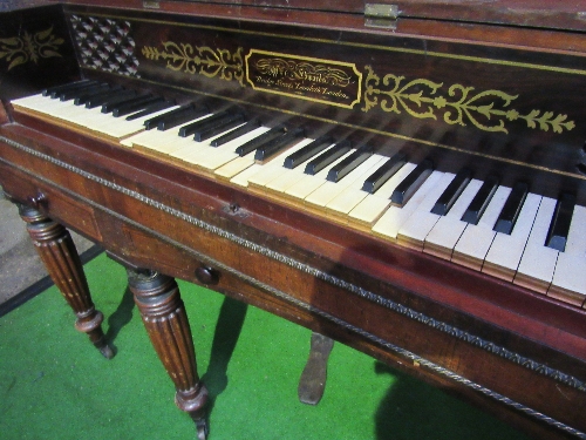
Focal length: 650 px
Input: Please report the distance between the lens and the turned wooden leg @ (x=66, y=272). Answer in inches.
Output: 67.8 in
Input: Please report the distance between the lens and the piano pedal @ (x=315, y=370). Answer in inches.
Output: 71.9 in
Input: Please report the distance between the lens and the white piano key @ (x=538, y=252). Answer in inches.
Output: 35.5 in
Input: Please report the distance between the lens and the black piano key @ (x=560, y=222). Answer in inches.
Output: 37.0 in
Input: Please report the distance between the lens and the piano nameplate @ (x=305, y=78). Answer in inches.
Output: 45.9 in
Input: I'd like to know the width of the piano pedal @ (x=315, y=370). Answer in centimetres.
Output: 6.4 cm
